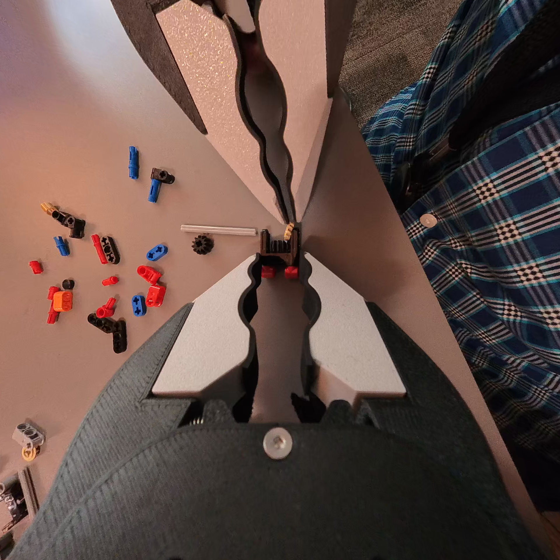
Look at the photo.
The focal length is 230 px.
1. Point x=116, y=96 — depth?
0.190m
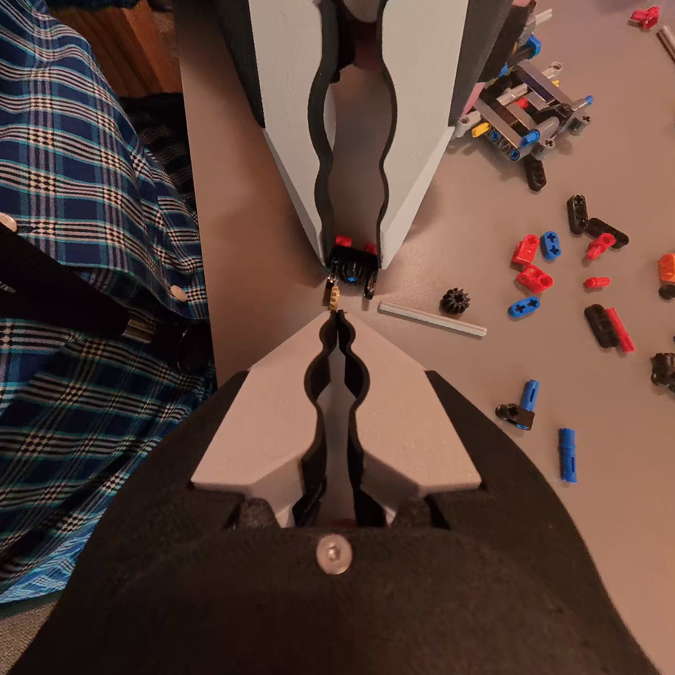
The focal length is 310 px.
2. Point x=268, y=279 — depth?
0.165m
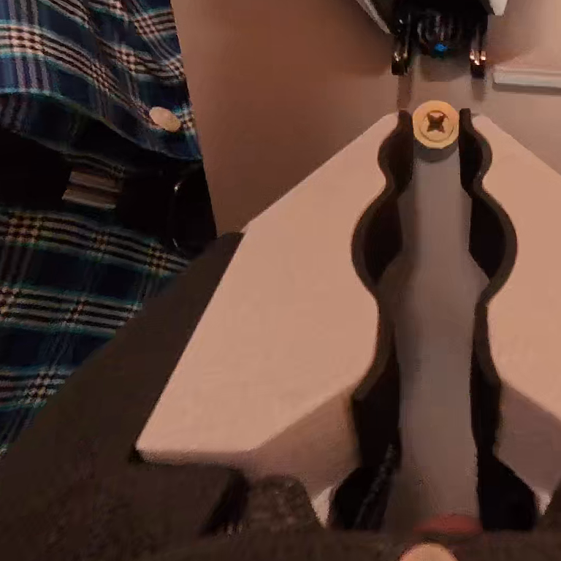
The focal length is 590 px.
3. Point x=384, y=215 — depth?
0.101m
